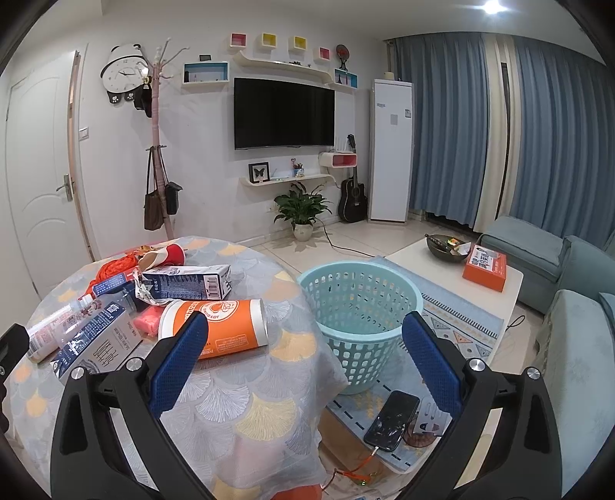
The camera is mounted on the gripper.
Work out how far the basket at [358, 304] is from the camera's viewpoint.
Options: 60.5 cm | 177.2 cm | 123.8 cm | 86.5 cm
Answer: 60.5 cm
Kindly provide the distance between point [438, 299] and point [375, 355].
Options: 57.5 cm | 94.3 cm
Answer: 57.5 cm
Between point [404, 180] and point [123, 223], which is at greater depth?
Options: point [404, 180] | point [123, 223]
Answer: point [404, 180]
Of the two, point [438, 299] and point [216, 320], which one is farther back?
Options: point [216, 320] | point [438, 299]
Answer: point [438, 299]
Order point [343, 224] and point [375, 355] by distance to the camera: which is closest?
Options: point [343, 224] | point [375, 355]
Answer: point [375, 355]
